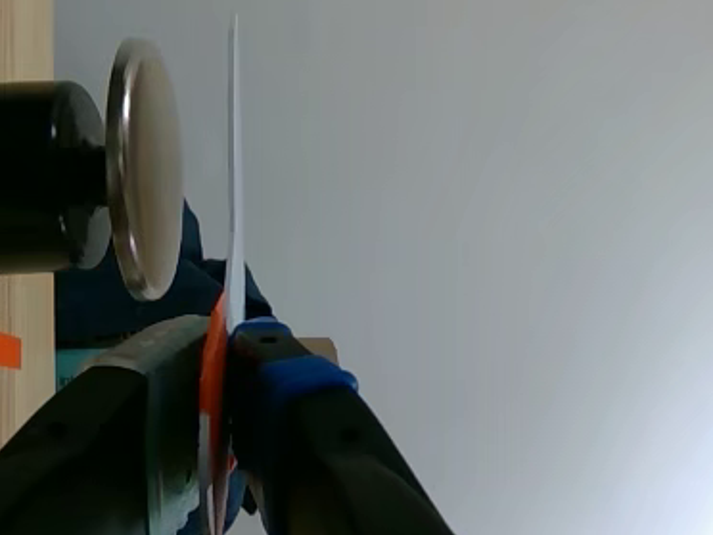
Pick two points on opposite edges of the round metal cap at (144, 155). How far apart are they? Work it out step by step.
Physical size ≈ 4.7 cm
Edges: (144, 43), (144, 300)
Apparent size = 300 - 43 = 257 px
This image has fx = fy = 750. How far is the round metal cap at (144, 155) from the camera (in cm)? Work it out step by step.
Depth = focal length · physical size / apparent size = 750 · 4.7 / 257 = 13.7 cm
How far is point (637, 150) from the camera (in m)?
0.968
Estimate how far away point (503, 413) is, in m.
1.220
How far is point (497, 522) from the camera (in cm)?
138.0
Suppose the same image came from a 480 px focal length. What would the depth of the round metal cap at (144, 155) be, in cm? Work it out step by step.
Depth = focal length · physical size / apparent size = 480 · 4.7 / 257 = 8.8 cm
